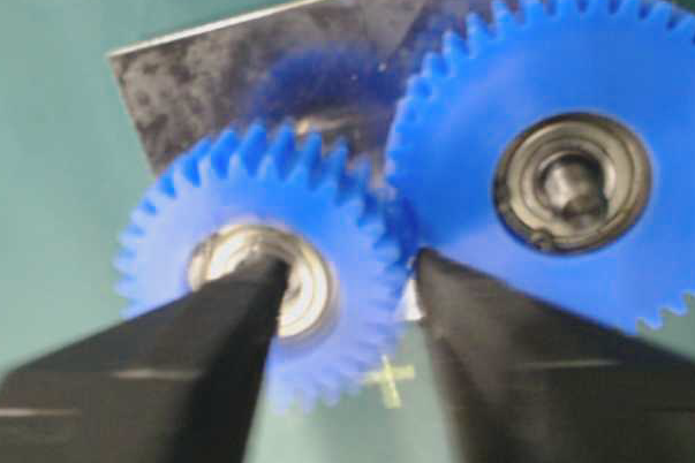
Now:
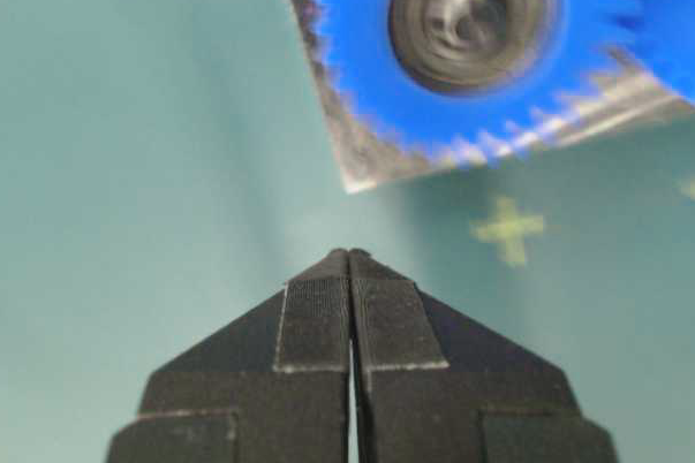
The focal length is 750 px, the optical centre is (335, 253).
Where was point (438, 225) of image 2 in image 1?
hidden
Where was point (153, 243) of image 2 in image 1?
hidden
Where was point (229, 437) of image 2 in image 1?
on the gripper
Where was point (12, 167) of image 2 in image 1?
out of view
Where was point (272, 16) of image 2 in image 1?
hidden
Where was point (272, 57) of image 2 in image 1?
hidden
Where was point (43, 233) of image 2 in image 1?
out of view
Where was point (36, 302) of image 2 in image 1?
out of view
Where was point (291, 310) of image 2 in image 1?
on the gripper
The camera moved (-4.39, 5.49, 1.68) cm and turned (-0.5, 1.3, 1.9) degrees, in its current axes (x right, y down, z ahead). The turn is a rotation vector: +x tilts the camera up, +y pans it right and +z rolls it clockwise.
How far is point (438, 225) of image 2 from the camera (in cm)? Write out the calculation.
Match in image 1: hidden, so can't triangulate
Estimated depth ≈ 26.0 cm
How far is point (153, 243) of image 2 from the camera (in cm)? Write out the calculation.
Match in image 1: hidden, so can't triangulate
Estimated depth ≈ 27.5 cm
